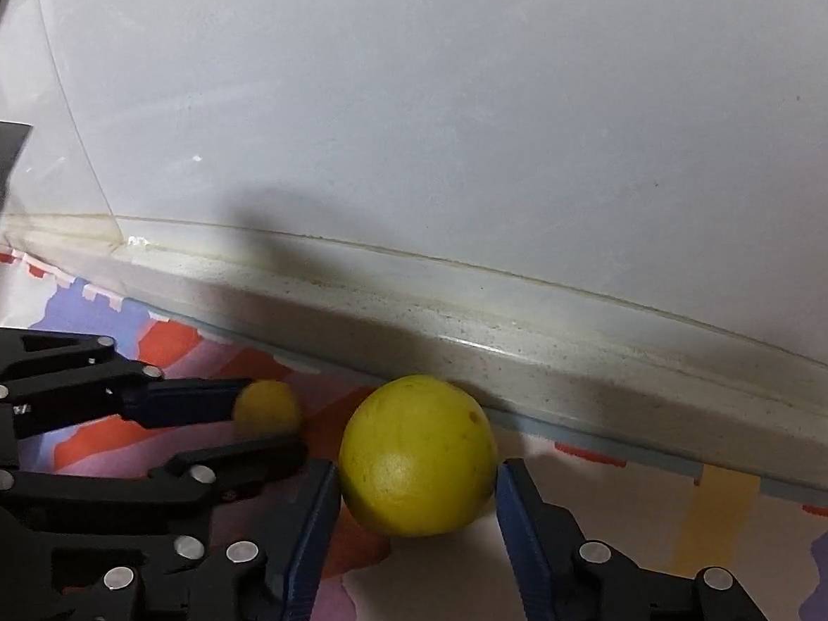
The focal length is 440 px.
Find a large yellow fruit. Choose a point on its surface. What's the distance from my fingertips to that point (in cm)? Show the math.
Where the fingertips would meet: pixel (421, 472), depth ≈ 12.9 cm
Large yellow fruit: pixel (419, 457), depth ≈ 10.6 cm
Ahead = object depth − fingertip depth = 10.6 − 12.9 = -2.3 cm
Right of the fingertips ≈ -0.1 cm
Down from the fingertips ≈ -1.1 cm
Total distance = √(ahead² + right² + down²) = √((-2.3)² + (-0.1)² + (-1.1)²) = 2.6 cm
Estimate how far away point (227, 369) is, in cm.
18.4
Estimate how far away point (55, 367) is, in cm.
11.6
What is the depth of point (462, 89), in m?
0.092
